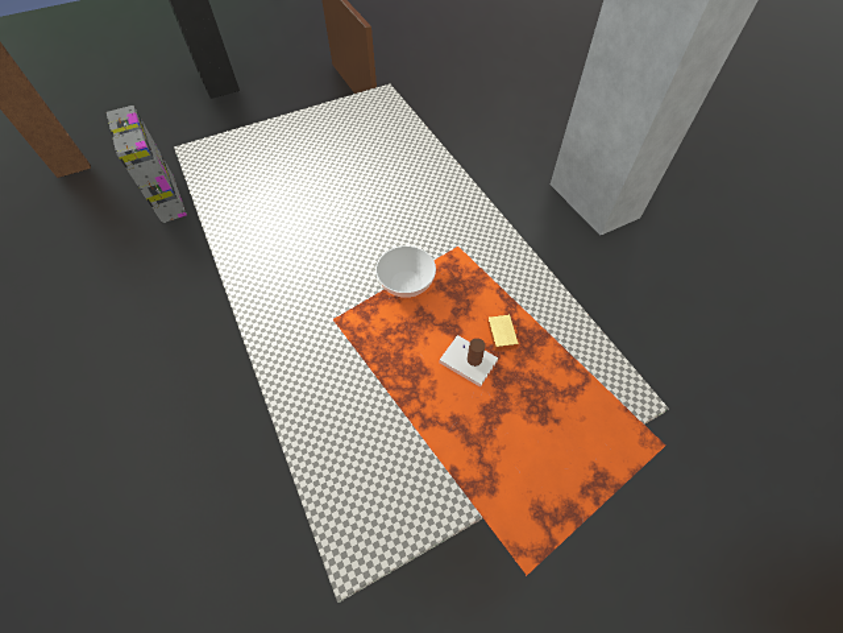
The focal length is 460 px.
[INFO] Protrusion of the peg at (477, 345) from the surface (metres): 0.058 meters
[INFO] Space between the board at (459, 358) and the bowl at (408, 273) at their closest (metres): 0.120 meters
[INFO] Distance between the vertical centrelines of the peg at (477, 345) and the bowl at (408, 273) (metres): 0.243 meters
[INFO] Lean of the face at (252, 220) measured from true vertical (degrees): 90°
